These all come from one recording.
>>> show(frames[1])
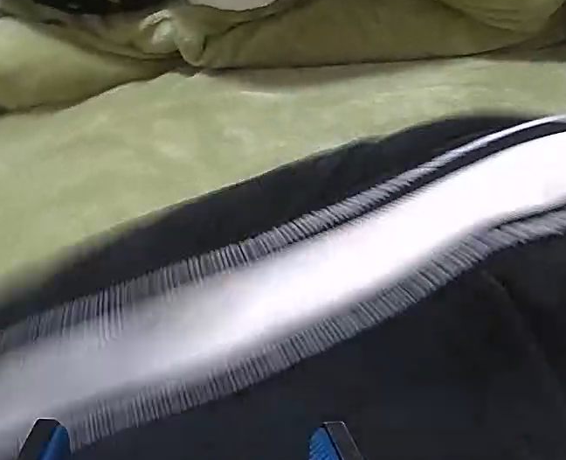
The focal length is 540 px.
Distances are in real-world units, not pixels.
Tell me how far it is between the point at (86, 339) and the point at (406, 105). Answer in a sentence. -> The point at (406, 105) lies at a distance from the point at (86, 339) of about 26.6 centimeters.
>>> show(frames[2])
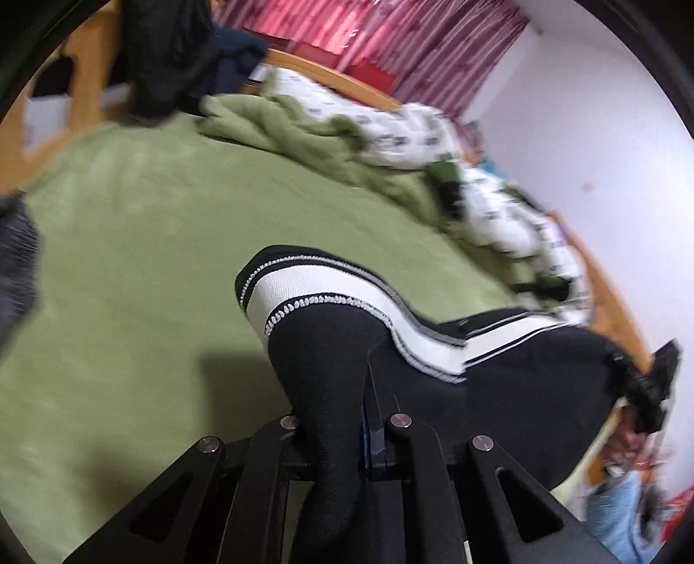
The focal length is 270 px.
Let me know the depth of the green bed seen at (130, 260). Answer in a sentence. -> The distance from the camera to the green bed seen at (130, 260) comes out to 23.3 centimeters.
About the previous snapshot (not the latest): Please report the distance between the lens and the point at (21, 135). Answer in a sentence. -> From the look of it, the point at (21, 135) is 42.8 centimeters from the camera.
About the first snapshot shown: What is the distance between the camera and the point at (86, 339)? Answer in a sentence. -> The point at (86, 339) appears at a camera distance of 21.0 centimeters.
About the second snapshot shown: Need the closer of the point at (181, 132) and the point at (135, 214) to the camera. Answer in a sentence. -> Between the point at (181, 132) and the point at (135, 214), the one more in the foreground is the point at (135, 214).
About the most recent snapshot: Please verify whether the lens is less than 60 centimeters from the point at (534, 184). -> no
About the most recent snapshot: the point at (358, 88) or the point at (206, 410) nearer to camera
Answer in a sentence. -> Of the point at (358, 88) and the point at (206, 410), the lower depth value goes to the point at (206, 410).
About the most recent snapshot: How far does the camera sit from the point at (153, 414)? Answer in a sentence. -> The point at (153, 414) sits 16.4 centimeters from the camera.
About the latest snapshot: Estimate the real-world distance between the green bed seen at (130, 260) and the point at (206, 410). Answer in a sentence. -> The green bed seen at (130, 260) and the point at (206, 410) sit about 19.3 centimeters from each other.
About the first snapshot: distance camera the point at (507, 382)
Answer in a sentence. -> The depth of the point at (507, 382) is 17.1 centimeters.
